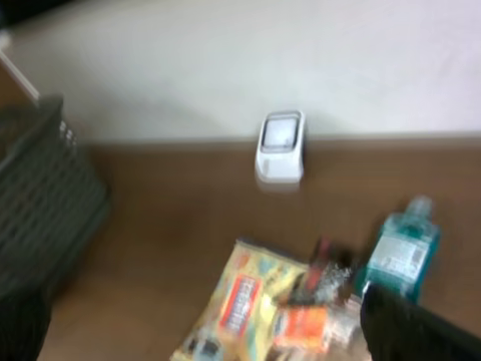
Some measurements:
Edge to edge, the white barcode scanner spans 8.9 centimeters.
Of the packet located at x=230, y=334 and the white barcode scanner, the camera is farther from the white barcode scanner.
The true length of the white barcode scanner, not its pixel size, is 15.0 centimeters.
